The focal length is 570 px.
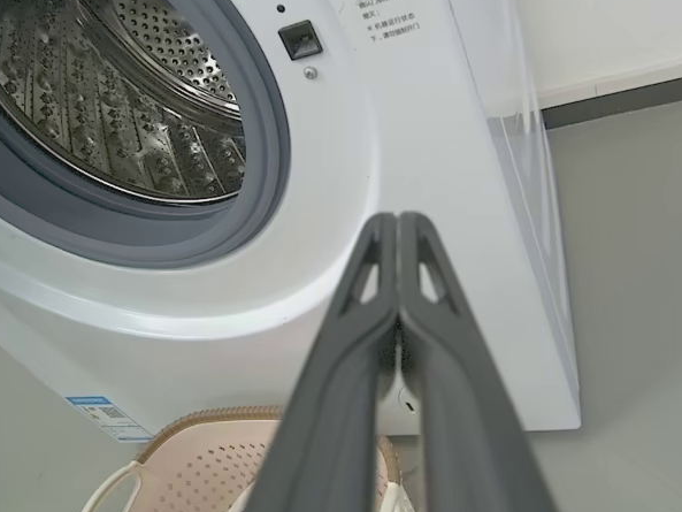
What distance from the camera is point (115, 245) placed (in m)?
0.545

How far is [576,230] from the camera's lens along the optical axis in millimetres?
795

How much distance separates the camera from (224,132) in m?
0.864

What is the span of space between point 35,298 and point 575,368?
56.0 cm

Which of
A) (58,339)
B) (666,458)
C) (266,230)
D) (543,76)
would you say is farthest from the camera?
(543,76)

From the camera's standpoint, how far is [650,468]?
54.2cm

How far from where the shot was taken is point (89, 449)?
2.940ft

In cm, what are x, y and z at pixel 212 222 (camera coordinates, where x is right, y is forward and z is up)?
(-11.4, 51.4, 3.1)

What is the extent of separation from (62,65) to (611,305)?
30.36 inches

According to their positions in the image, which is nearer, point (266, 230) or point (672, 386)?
point (266, 230)

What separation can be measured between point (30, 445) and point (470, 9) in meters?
0.954

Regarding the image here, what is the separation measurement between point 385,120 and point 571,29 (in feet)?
2.167

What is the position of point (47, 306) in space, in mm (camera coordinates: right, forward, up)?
(-297, 607, -50)

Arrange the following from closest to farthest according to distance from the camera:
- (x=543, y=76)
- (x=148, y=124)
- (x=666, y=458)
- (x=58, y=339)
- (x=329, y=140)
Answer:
(x=329, y=140)
(x=666, y=458)
(x=58, y=339)
(x=148, y=124)
(x=543, y=76)

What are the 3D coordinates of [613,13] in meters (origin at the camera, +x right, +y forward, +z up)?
(0.421, 0.813, 0.376)

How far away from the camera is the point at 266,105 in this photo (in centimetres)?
38.6

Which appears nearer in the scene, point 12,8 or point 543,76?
point 12,8

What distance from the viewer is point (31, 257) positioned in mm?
584

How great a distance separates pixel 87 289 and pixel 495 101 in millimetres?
444

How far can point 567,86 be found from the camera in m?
0.917

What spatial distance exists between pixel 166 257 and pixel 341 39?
285 millimetres

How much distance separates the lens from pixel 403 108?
0.344m

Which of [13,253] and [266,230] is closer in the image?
[266,230]
